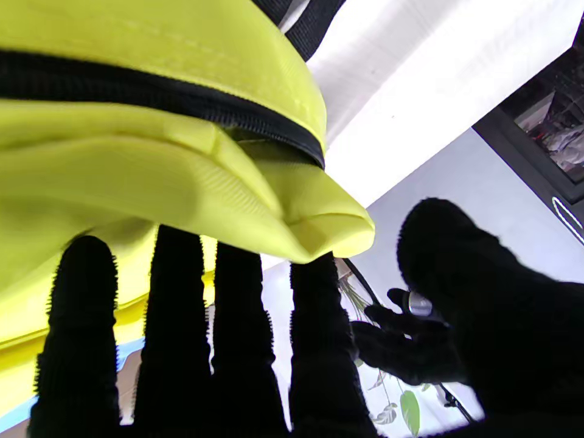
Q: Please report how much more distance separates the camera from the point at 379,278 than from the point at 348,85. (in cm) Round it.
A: 84cm
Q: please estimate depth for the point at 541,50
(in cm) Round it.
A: 55cm
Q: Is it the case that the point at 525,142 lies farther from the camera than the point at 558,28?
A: yes
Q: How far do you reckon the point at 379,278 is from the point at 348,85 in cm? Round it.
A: 92cm
